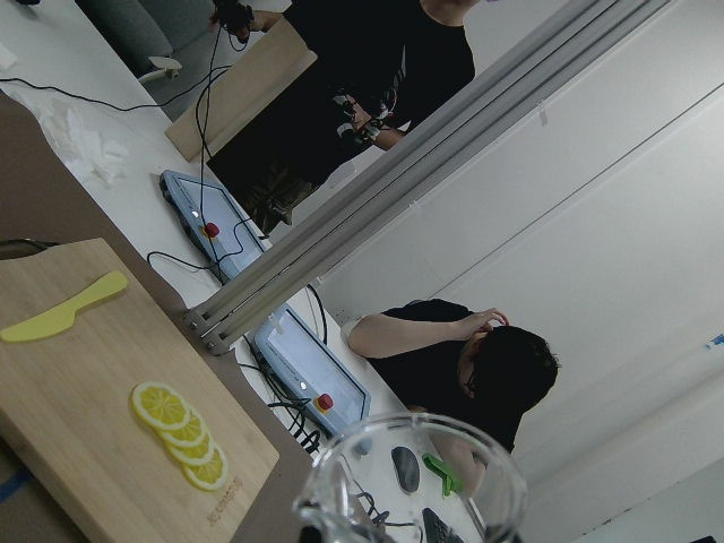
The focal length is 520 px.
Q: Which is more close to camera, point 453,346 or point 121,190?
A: point 121,190
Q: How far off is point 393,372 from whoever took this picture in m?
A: 1.45
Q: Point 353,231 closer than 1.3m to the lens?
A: Yes
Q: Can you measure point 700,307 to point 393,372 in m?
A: 1.79
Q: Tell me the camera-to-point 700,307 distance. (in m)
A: 2.43
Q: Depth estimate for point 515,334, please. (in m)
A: 1.29
